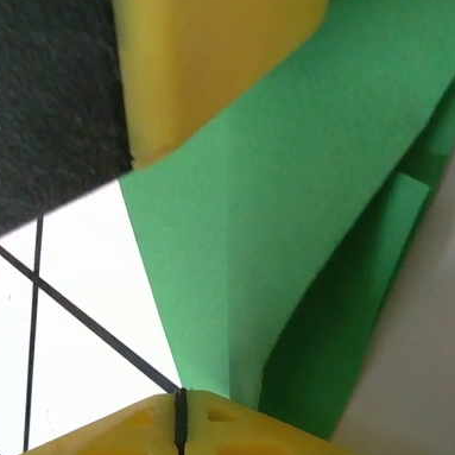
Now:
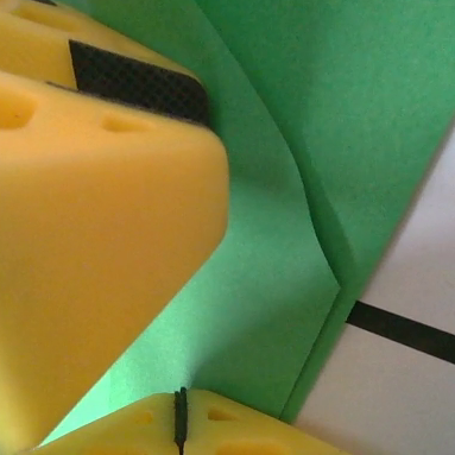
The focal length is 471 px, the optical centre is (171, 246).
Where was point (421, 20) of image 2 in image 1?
out of view
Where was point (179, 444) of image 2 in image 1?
on the gripper
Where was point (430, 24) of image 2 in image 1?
out of view
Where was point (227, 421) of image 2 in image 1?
on the gripper
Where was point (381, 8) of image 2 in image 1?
out of view
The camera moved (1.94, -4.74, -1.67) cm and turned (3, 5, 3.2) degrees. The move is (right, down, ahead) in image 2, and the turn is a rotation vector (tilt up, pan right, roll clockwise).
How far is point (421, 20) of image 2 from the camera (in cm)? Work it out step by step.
Match in image 1: out of view, so can't triangulate
Depth by eye ≈ 6.1 cm
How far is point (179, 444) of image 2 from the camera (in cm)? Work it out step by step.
Match in image 1: it moves with the camera, so can't triangulate
Depth by eye ≈ 7.0 cm
